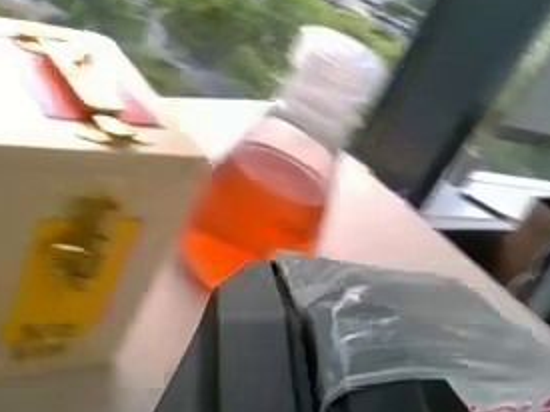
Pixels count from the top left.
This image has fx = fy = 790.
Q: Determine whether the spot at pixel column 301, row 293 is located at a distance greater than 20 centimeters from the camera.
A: no
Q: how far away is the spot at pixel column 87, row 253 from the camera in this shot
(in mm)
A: around 295 millimeters
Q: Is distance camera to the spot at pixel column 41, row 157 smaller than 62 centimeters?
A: yes
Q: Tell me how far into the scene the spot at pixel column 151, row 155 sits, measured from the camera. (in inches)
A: around 11.3 inches
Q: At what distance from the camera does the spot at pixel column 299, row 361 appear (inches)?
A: around 2.9 inches
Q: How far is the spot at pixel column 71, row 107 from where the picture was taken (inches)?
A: around 11.2 inches
